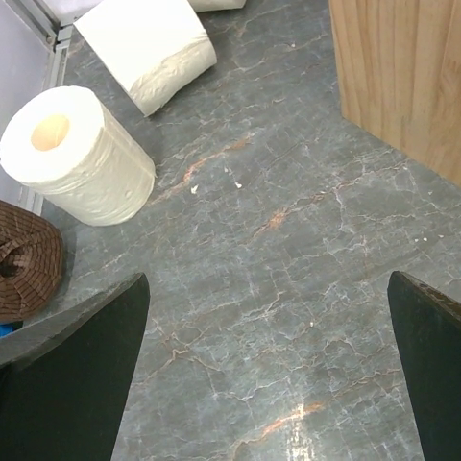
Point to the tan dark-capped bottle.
No tan dark-capped bottle in view.

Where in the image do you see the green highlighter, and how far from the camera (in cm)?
Not in this picture.

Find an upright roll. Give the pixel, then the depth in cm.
(76, 154), 35 cm

